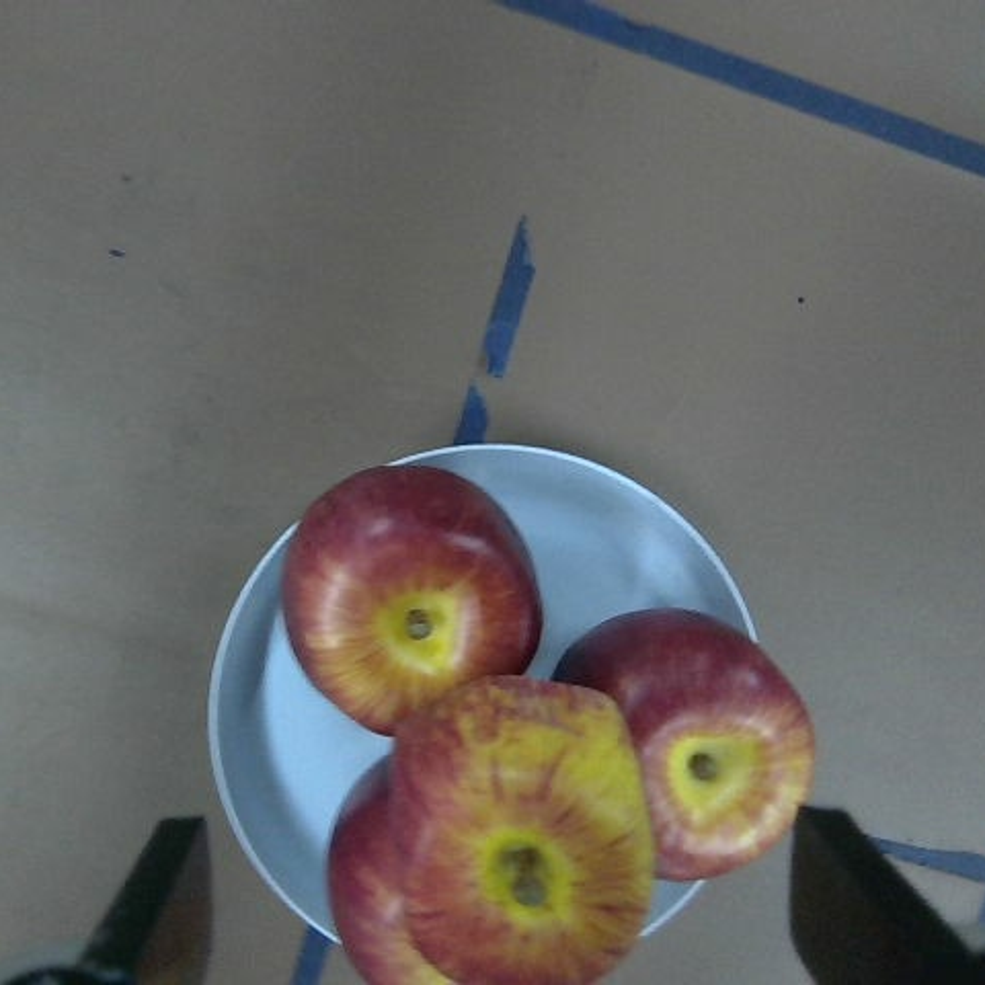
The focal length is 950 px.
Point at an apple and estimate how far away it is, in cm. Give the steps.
Position in the image: (719, 723)
Edge pixels: (638, 613), (764, 852)
Apparent span = √((764 - 638)² + (852 - 613)²) = 270 px
Actual span ≈ 7.4 cm
Depth = focal length · actual span / apparent span = 950 · 7.4 / 270 = 26.0 cm
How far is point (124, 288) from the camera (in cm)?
30.5
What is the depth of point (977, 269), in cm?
31.7
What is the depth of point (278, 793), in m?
0.315
